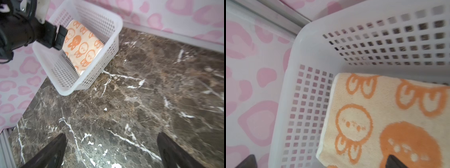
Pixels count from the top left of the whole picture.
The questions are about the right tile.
**Along the approach vector, what's the offset from the TCP to the towel at (x=424, y=132), in cm?**
Approx. 2.7 centimeters.

**How far must the arm move sideways so the gripper is aligned with the towel at (x=424, y=132), in cm?**
Roughly 9.4 centimeters to the right for the towel at (x=424, y=132).

